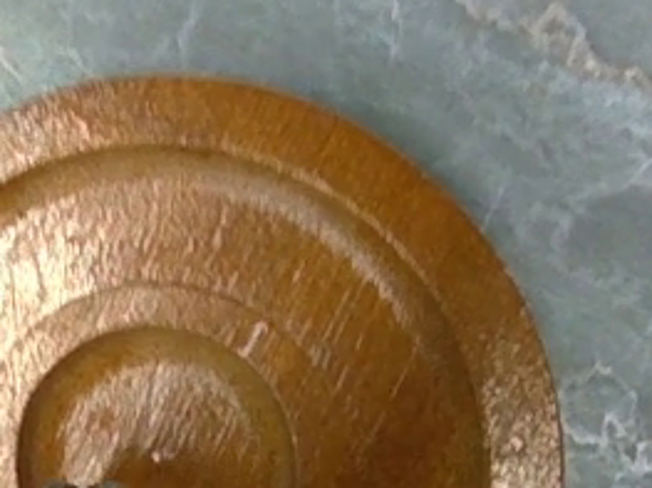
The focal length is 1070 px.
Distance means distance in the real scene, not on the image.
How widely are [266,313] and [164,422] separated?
2.1 centimetres

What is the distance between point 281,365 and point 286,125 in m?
0.032

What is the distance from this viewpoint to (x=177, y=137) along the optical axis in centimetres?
14.7

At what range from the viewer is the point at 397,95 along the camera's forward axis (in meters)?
0.157

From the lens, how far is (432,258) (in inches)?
5.72

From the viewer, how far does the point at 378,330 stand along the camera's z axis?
0.147 m

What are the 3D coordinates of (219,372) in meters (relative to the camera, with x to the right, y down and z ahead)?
(-0.015, 0.018, 0.149)

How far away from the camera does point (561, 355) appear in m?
0.157

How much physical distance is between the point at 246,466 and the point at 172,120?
49 millimetres

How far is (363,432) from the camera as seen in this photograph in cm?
14.8

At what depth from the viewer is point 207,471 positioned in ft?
0.490

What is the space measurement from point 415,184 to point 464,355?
0.023m

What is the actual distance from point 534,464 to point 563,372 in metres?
0.017

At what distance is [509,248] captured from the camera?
0.157 m

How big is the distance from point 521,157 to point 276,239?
0.035m

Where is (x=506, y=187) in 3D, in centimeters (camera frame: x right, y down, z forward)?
(2.4, -0.7, 15.7)

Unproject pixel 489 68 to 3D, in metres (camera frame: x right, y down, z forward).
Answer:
(0.021, -0.023, 0.157)

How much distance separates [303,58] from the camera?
0.158m
